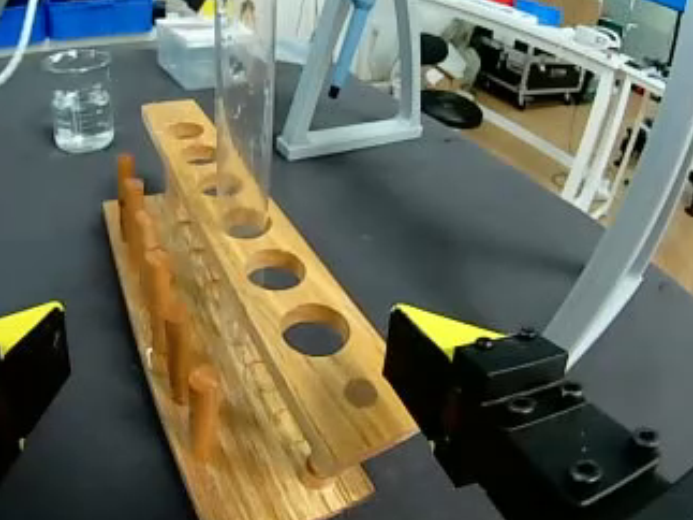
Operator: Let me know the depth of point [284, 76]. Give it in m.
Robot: Roughly 0.563 metres.
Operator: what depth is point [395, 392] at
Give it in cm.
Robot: Roughly 12.3 centimetres.
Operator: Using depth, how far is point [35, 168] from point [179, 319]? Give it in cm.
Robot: Roughly 27.5 centimetres.
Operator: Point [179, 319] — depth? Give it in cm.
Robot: Roughly 15.4 centimetres.
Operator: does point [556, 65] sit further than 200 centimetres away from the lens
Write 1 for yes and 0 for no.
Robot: 1
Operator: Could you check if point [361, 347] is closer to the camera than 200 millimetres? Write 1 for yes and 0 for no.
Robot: 1
